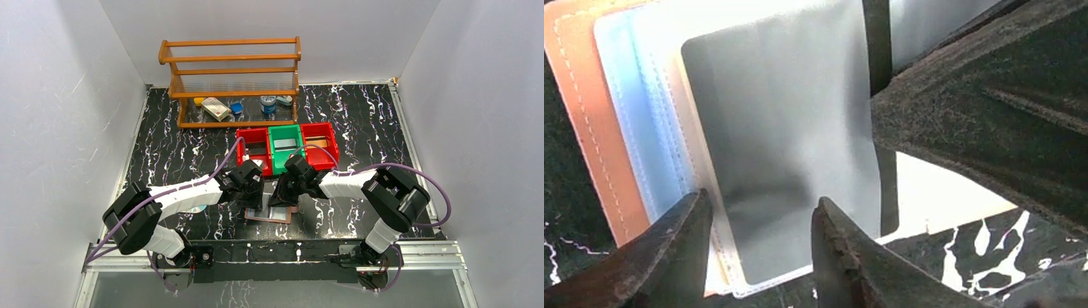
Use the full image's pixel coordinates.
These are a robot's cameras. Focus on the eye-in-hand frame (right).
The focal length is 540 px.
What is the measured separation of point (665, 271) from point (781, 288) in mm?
107

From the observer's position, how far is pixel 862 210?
173mm

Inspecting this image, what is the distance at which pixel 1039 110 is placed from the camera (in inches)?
4.59

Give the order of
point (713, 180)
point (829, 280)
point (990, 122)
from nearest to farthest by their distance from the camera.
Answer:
point (829, 280) → point (990, 122) → point (713, 180)

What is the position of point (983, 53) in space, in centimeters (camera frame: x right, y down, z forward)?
(3.6, -2.2, 11.8)

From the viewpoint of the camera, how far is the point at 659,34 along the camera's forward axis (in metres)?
0.123

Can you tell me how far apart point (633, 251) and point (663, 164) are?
0.148ft

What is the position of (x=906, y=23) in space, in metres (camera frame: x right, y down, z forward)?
(0.024, -0.036, 0.148)

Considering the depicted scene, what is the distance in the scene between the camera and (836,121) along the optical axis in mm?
152

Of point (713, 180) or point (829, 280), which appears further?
point (713, 180)

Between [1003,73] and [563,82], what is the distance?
0.332 ft

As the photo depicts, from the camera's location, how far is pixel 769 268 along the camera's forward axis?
0.556 feet

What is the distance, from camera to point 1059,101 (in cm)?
11.5

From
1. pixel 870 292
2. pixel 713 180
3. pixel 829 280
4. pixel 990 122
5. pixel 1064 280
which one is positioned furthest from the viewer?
pixel 1064 280

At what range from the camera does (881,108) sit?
141 mm

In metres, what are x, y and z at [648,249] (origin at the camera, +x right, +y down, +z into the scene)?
(-0.032, 0.018, 0.098)

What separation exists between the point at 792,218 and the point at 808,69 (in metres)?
0.048

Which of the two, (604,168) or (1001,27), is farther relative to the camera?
(604,168)

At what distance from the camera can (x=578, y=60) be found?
0.397ft

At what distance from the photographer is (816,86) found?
144 mm

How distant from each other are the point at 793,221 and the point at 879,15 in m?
0.065

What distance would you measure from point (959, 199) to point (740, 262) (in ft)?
0.263

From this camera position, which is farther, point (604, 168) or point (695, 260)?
point (604, 168)
